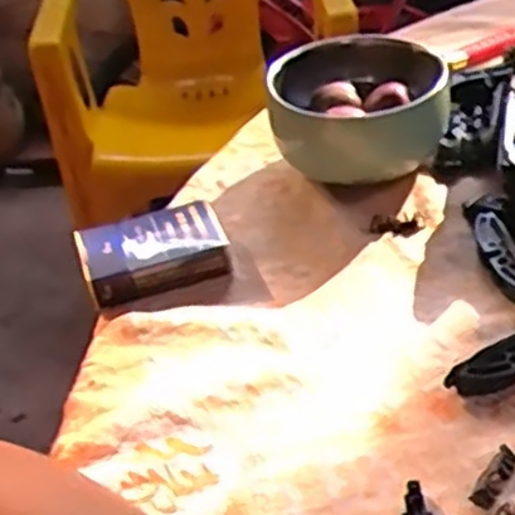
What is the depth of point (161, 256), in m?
0.509
